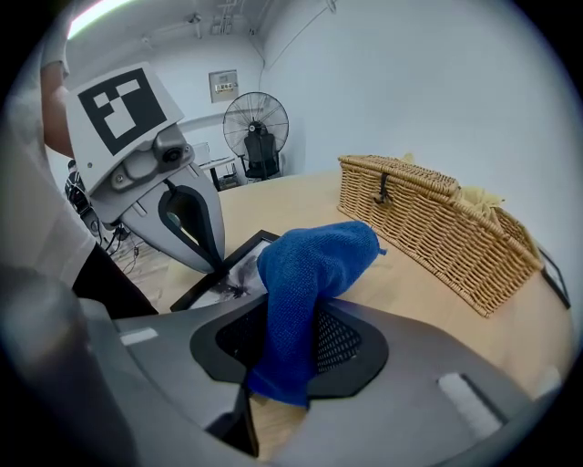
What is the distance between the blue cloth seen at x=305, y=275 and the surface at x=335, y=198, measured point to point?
26.4 cm.
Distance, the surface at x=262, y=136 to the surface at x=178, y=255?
191.5 cm.
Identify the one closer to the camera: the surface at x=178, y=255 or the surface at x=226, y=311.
The surface at x=226, y=311.
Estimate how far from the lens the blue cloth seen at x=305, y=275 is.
8.3 cm.
